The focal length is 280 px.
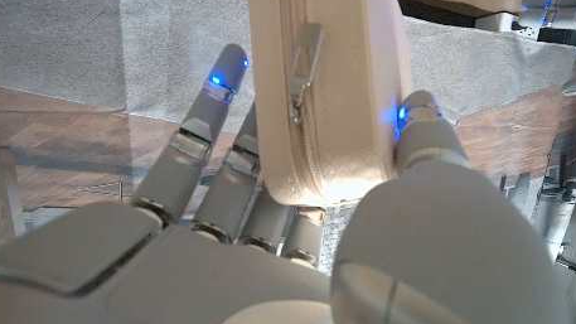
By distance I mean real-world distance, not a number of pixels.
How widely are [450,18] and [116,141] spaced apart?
2.461 feet

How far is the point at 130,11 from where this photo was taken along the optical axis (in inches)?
17.19

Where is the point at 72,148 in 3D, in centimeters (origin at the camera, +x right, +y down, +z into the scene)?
(-32.7, -1.8, 45.0)

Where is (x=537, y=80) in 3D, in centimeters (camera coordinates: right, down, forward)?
(65.4, -19.7, 70.1)

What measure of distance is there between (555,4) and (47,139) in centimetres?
65.9

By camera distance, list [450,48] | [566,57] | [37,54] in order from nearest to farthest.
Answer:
[37,54] < [450,48] < [566,57]

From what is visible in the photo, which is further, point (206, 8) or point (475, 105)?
point (475, 105)

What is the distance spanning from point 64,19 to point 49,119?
0.132 metres

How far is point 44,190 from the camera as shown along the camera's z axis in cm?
45.0

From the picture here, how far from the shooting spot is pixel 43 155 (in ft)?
1.450

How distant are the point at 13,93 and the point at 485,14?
3.025 ft

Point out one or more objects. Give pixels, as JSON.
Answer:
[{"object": "box", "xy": [329, 63]}]

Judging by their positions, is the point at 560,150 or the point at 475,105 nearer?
the point at 475,105

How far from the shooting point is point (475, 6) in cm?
62.7

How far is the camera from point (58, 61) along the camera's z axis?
426mm

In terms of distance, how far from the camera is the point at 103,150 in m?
0.461

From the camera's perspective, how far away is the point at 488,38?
0.630 meters

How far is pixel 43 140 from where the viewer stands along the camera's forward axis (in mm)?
438
